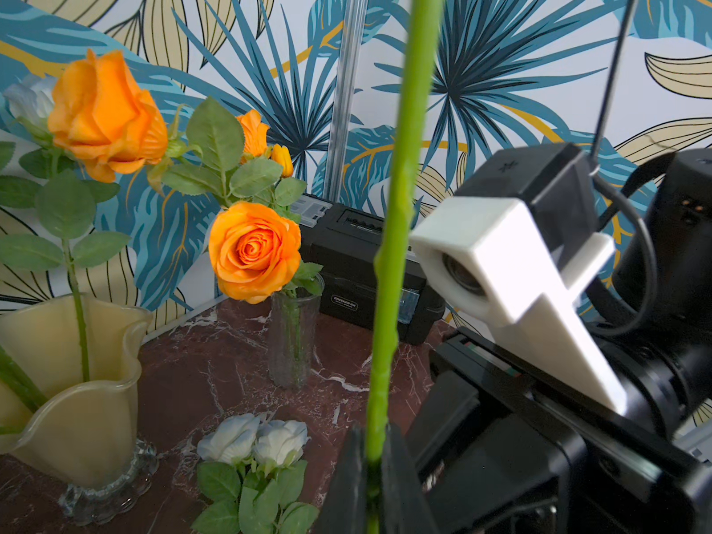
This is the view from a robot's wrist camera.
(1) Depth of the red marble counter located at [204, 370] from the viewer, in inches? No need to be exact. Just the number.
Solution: 21
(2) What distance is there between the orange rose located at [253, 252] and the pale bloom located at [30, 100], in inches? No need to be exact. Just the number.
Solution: 11
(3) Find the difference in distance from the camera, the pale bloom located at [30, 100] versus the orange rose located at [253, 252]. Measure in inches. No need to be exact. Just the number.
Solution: 3
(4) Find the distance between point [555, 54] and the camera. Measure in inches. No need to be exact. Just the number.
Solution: 20
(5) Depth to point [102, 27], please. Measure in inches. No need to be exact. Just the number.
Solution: 15
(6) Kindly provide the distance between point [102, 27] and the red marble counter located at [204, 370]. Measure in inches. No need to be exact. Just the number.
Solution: 18
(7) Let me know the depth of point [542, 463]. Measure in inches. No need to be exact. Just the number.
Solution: 3
